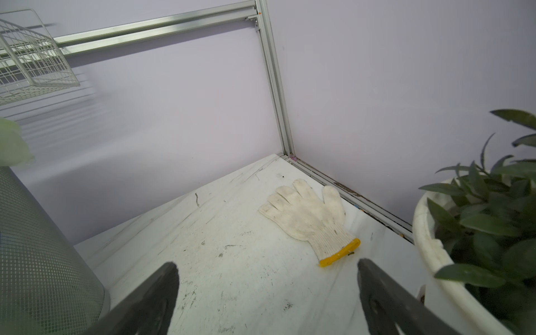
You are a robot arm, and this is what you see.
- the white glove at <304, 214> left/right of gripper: right
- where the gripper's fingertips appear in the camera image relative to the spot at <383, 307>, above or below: above
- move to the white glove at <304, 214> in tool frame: 8.0 cm to the right, 16.2 cm down, 22.1 cm forward
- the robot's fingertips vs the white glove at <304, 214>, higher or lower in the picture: lower
